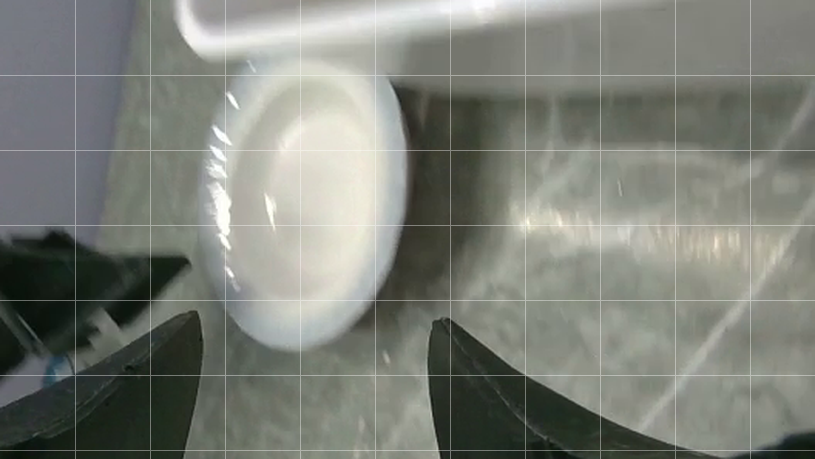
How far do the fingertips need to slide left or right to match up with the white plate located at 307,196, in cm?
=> left: 1.5 centimetres
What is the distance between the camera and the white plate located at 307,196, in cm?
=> 43.3 centimetres
